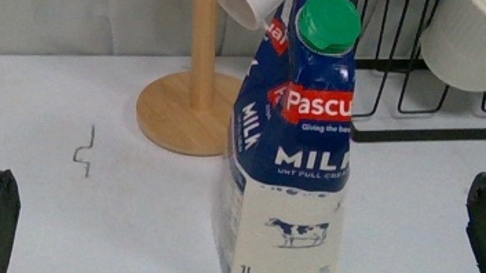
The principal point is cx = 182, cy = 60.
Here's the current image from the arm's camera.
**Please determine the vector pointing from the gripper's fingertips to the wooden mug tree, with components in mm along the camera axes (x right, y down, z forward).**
[-7, 27, 426]

